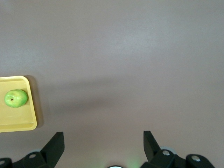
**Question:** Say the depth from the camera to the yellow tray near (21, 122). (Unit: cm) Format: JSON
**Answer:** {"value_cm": 66.4}

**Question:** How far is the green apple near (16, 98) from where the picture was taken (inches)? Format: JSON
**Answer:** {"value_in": 22.6}

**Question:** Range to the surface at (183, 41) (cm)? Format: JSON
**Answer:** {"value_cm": 57.6}

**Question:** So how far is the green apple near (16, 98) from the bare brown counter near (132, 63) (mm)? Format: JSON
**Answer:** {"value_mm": 525}

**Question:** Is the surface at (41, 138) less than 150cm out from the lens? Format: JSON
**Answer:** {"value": true}

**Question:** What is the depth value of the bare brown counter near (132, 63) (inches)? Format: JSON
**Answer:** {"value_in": 23.6}

